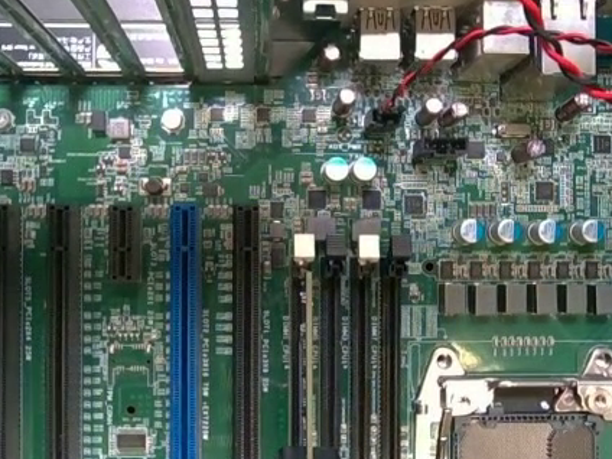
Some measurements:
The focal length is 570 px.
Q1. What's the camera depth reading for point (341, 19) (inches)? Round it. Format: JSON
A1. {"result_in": 7}

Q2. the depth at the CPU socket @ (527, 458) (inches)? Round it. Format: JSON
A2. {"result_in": 8}

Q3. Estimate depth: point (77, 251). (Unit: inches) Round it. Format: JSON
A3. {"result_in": 7}

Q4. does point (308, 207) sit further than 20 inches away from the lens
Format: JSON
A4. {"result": false}

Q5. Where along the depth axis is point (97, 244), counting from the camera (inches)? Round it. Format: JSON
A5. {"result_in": 8}

